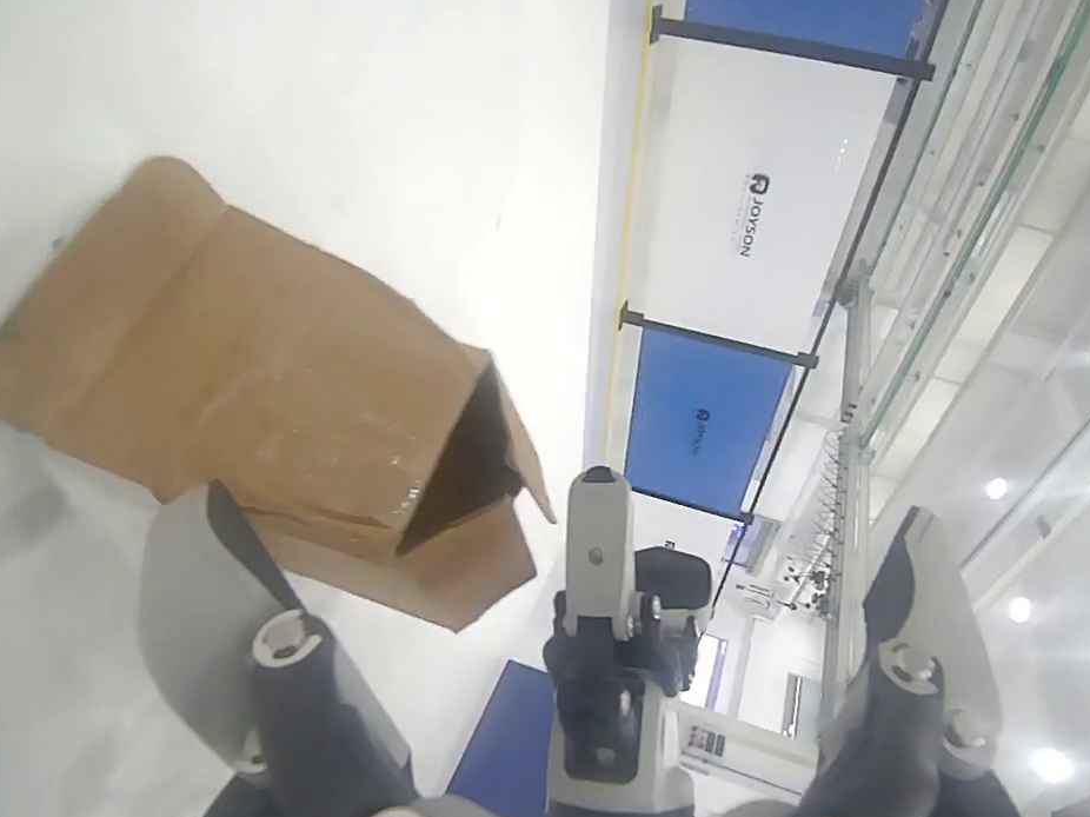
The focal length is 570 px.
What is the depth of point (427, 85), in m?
0.229
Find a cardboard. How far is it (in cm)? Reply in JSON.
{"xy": [185, 345], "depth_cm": 13.7}
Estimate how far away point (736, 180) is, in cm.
284.8
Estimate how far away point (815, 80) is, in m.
2.468
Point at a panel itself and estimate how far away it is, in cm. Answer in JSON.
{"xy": [703, 402], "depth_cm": 378.3}
